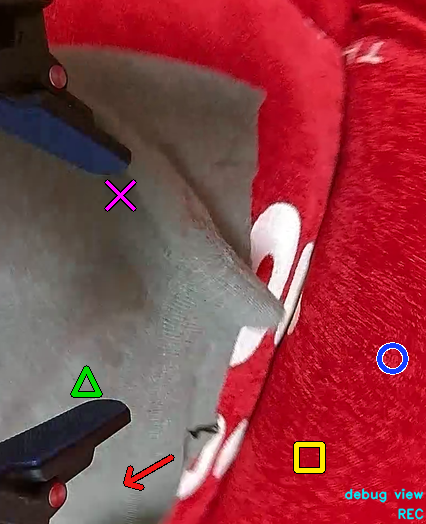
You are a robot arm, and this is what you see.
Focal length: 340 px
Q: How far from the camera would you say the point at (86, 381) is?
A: The camera is 19cm from the point at (86, 381).
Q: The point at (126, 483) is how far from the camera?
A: That's 24cm.
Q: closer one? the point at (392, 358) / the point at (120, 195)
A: the point at (120, 195)
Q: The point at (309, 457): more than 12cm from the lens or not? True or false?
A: True.
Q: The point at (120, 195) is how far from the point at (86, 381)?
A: Straight line: 11cm.
